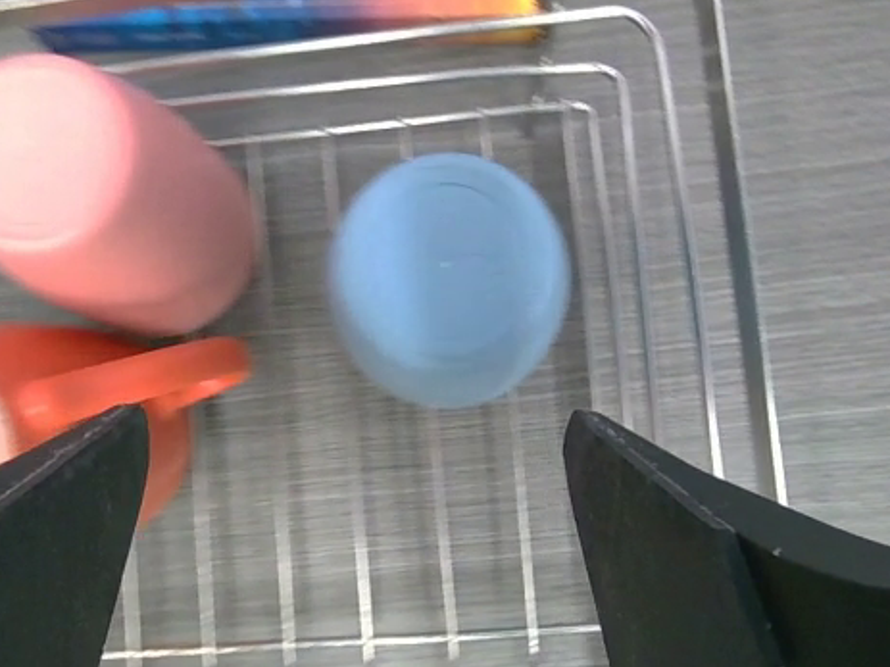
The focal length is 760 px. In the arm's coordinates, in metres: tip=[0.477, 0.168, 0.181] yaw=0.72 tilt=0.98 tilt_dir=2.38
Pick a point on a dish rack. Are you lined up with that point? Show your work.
Dish rack: at (356, 614)
Where the gripper would land if lowered vertically: (405, 418)
Gap right in the image ≈ -0.020 m
Gap up in the image ≈ -0.079 m
Image right, in the arm's axes = (cos(yaw), sin(yaw)) = (cos(0.72), sin(0.72)) = (0.752, 0.659)
Image up, in the arm's axes = (-sin(yaw), cos(yaw)) = (-0.659, 0.752)
Move = gap right × image right + gap up × image up = -0.020 × (0.752, 0.659) + (-0.079) × (-0.659, 0.752) = (0.037, -0.073) m
New position = tip + move = (0.477, 0.168) + (0.037, -0.073) = (0.514, 0.095) m
Distance to move = √(0.037² + (-0.073)²) = 0.082 m
Lined up (within 0.02 m)? 0.082 ≥ 0.02, so no
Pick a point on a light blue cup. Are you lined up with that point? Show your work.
Light blue cup: at (450, 277)
Where the gripper would land if lowered vertically: (405, 418)
Gap right in the image ≈ 0.019 m
Gap up in the image ≈ 0.034 m
Image right, in the arm's axes = (cos(yaw), sin(yaw)) = (cos(0.72), sin(0.72)) = (0.752, 0.659)
Image up, in the arm's axes = (-sin(yaw), cos(yaw)) = (-0.659, 0.752)
Move = gap right × image right + gap up × image up = 0.019 × (0.752, 0.659) + 0.034 × (-0.659, 0.752) = (-0.008, 0.038) m
New position = tip + move = (0.477, 0.168) + (-0.008, 0.038) = (0.469, 0.206) m
Distance to move = √((-0.008)² + 0.038²) = 0.039 m
Lined up (within 0.02 m)? 0.039 ≥ 0.02, so no
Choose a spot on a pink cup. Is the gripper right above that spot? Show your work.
Pink cup: at (70, 177)
Where the gripper would land if lowered vertically: (405, 418)
Gap right in the image ≈ -0.073 m
Gap up in the image ≈ 0.059 m
Image right, in the arm's axes = (cos(yaw), sin(yaw)) = (cos(0.72), sin(0.72)) = (0.752, 0.659)
Image up, in the arm's axes = (-sin(yaw), cos(yaw)) = (-0.659, 0.752)
Move = gap right × image right + gap up × image up = -0.073 × (0.752, 0.659) + 0.059 × (-0.659, 0.752) = (-0.094, -0.004) m
New position = tip + move = (0.477, 0.168) + (-0.094, -0.004) = (0.383, 0.164) m
Distance to move = √((-0.094)² + (-0.004)²) = 0.094 m
Lined up (within 0.02 m)? 0.094 ≥ 0.02, so no
